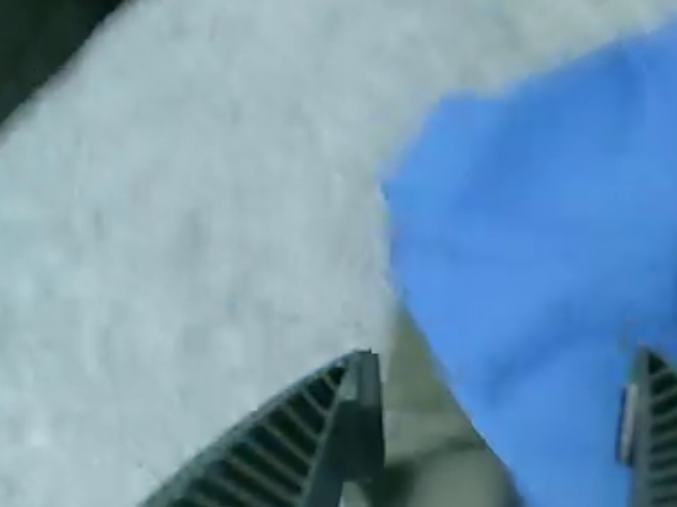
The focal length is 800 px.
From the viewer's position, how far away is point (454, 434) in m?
0.257

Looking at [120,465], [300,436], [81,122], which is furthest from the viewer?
[81,122]

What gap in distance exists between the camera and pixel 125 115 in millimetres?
344

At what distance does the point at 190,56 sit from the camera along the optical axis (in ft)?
1.133

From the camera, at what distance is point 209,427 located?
304 mm

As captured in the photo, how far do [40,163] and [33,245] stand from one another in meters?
0.035

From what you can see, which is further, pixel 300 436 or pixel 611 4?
pixel 611 4

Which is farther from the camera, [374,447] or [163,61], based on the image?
[163,61]

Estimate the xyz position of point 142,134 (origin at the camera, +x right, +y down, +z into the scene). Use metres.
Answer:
(-0.079, -0.049, 0.340)

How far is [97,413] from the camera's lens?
1.030 ft

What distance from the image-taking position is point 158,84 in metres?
0.345

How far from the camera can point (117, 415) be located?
312mm

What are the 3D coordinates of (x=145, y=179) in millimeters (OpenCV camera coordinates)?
(-77, -30, 334)

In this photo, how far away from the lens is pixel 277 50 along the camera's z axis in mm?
338

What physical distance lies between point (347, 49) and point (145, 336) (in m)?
0.139

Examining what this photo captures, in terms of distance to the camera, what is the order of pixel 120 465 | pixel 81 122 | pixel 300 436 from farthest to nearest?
pixel 81 122 > pixel 120 465 > pixel 300 436

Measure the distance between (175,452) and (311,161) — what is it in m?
0.121

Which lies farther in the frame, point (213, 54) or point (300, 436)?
point (213, 54)

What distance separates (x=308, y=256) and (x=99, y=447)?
103 mm

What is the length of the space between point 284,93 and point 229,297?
86mm

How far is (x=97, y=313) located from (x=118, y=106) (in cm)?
8.7

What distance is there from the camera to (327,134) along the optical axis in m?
0.324

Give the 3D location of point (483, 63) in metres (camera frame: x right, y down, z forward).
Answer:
(0.058, -0.077, 0.319)
